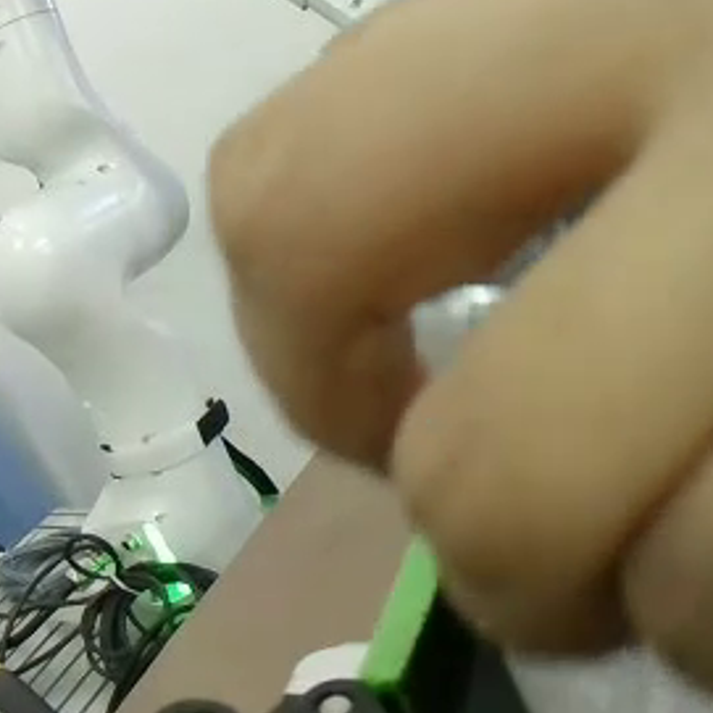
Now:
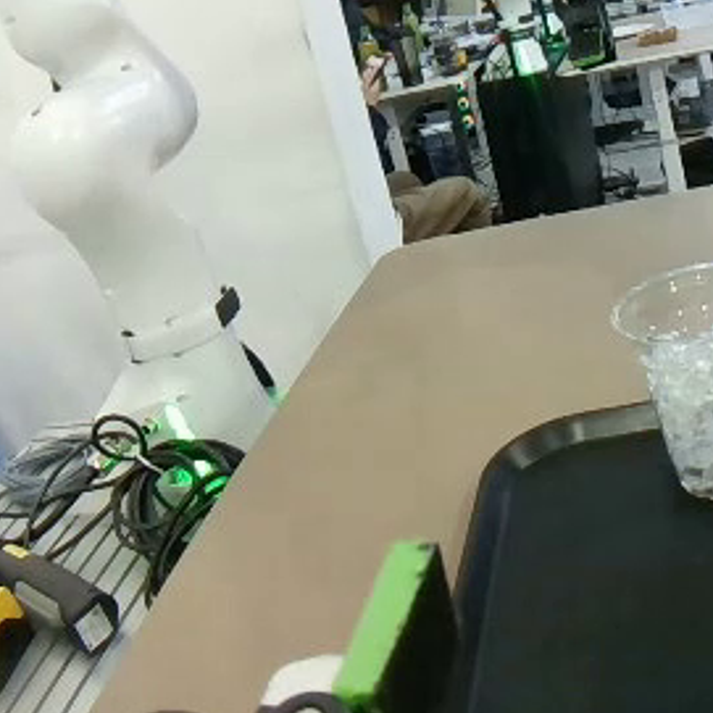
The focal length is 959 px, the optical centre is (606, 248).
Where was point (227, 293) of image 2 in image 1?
[214, 406]
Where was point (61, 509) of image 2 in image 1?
[40, 618]
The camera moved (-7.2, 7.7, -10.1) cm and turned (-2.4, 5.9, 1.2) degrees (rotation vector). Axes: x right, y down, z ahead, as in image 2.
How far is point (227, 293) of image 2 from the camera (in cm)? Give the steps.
Same point in image 1: (214, 406)
Lens distortion: too large to triangulate
Estimated depth: about 91.6 cm
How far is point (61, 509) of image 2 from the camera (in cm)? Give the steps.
Same point in image 1: (40, 618)
Lens distortion: too large to triangulate
Estimated depth: about 81.0 cm
